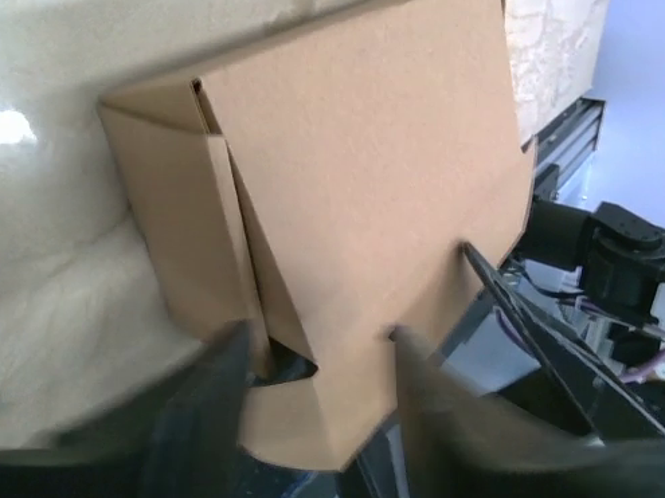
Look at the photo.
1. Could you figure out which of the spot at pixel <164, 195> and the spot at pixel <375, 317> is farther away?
Checking the spot at pixel <164, 195> against the spot at pixel <375, 317>, the farther from the camera turns out to be the spot at pixel <375, 317>.
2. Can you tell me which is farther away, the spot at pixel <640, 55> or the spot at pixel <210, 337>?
Between the spot at pixel <210, 337> and the spot at pixel <640, 55>, the one that lies farther from the camera is the spot at pixel <640, 55>.
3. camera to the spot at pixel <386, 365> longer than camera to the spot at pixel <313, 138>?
yes
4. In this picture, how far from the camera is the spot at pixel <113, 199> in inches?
The estimated depth of the spot at pixel <113, 199> from the camera is 6.8 in.
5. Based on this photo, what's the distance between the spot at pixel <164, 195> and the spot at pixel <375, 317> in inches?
The straight-line distance between the spot at pixel <164, 195> and the spot at pixel <375, 317> is 3.3 in.
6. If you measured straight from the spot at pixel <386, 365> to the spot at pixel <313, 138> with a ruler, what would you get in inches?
Between the spot at pixel <386, 365> and the spot at pixel <313, 138>, the distance is 3.6 in.
